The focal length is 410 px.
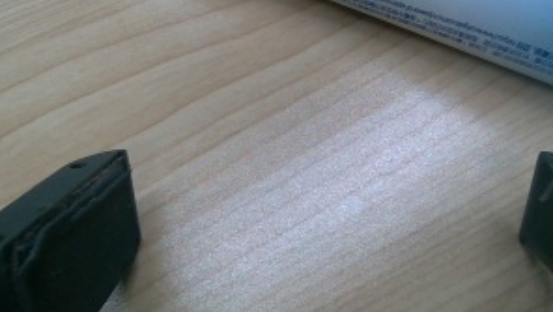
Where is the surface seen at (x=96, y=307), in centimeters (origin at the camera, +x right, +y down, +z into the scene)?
(-3.2, 2.7, 7.4)

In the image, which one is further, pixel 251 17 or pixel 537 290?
pixel 251 17

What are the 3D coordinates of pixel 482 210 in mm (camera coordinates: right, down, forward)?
(53, 14, 99)

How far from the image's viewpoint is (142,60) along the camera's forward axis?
0.12m

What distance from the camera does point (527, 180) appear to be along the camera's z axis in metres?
0.10

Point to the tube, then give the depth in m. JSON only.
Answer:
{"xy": [507, 14], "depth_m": 0.097}

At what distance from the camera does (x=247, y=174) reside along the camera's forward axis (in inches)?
4.17

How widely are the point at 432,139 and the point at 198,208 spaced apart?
6.4 cm

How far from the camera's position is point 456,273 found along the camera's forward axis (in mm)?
93

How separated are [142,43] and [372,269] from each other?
92 millimetres

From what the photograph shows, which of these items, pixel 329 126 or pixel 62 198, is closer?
pixel 62 198

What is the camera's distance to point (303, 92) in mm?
116

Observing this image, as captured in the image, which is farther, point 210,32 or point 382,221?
point 210,32

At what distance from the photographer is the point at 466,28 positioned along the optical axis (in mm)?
104

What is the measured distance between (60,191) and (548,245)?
3.46 inches

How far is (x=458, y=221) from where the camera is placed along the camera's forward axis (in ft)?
0.32

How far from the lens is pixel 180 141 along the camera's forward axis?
4.37 inches

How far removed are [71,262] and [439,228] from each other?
0.262 feet
